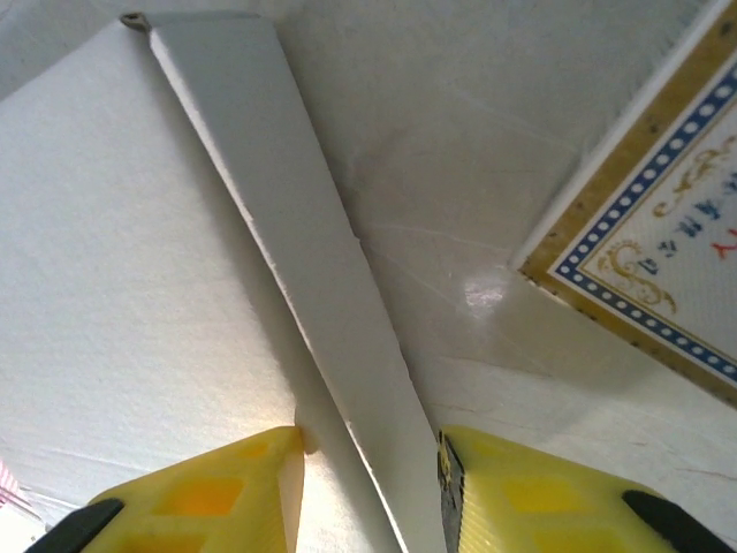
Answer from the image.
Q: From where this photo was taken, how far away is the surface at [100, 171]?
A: 8.3 cm
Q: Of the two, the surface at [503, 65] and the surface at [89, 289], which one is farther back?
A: The surface at [89, 289]
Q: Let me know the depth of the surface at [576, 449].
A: 10.2 cm
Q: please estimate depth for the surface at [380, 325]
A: 10.2 cm
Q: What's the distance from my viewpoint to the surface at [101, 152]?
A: 8.0 cm
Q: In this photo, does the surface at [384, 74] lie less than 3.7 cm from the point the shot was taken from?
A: No
